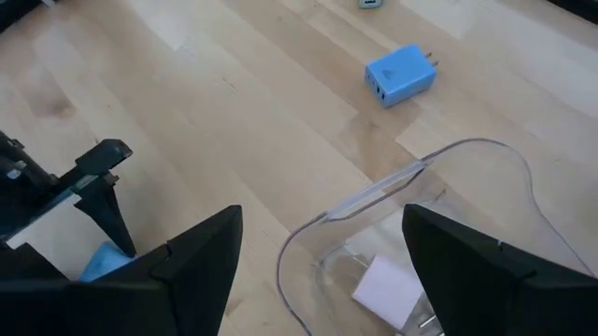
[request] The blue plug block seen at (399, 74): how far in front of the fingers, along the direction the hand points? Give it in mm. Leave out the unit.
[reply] 221
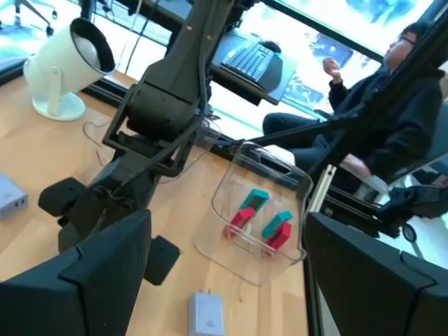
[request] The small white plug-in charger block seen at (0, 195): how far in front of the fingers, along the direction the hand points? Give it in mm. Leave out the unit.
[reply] 290
